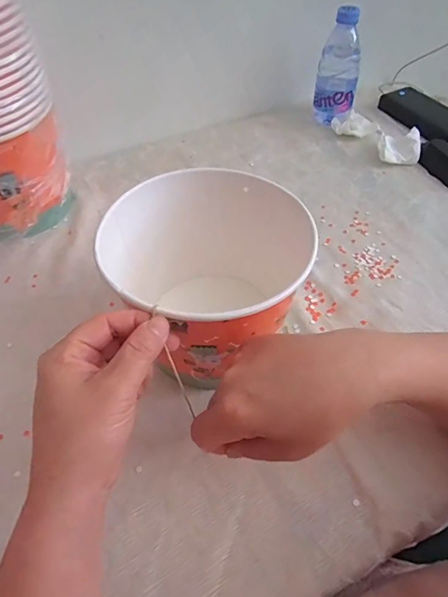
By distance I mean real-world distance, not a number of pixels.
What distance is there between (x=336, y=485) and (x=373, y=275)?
0.745 feet

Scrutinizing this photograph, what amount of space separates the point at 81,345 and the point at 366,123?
0.58 meters

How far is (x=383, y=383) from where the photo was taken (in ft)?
0.72

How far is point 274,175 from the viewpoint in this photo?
57.0 centimetres

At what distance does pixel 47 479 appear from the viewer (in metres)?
0.21

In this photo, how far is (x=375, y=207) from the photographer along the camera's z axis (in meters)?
0.53

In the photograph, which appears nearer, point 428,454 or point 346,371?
point 346,371

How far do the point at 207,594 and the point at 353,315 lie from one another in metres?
0.27

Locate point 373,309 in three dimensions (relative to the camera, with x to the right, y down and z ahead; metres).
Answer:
(0.156, 0.011, 0.409)

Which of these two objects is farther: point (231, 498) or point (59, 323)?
point (59, 323)

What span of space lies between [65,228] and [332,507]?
425 mm

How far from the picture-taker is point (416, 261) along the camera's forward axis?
45.2 cm

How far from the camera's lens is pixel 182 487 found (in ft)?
1.04

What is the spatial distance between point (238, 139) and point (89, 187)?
248 millimetres

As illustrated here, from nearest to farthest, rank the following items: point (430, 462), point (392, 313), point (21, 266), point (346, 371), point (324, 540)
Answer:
point (346, 371)
point (324, 540)
point (430, 462)
point (392, 313)
point (21, 266)

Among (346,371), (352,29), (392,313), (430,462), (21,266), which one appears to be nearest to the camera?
(346,371)

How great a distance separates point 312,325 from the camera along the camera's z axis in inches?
15.90

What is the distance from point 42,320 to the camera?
0.41 metres

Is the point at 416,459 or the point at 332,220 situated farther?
the point at 332,220

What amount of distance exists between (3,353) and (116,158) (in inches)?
13.86

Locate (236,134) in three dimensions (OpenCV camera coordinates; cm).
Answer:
(2.1, -27.3, 64.8)

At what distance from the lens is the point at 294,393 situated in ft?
0.73

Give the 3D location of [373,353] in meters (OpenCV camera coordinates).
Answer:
(0.086, 0.031, 0.228)
